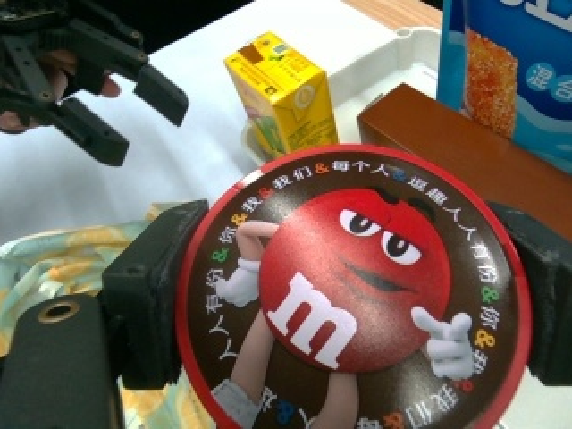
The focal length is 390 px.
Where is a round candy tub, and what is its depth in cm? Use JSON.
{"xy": [354, 295], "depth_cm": 7.3}
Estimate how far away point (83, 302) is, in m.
0.07
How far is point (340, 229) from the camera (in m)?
0.08
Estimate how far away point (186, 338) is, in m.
0.07
